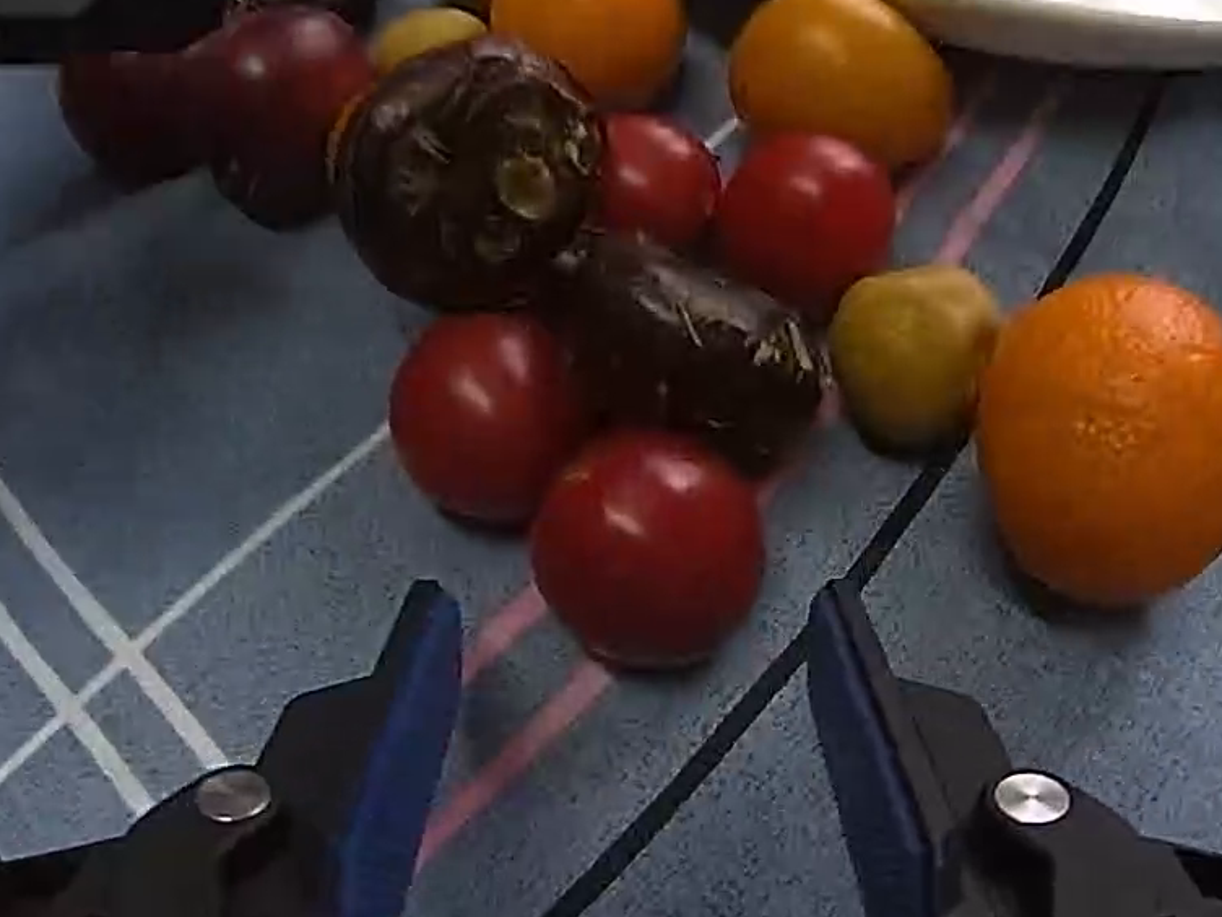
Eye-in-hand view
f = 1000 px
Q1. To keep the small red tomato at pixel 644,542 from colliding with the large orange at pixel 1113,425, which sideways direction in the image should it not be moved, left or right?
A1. Right

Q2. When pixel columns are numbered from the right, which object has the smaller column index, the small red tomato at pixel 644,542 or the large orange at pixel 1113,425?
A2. The large orange

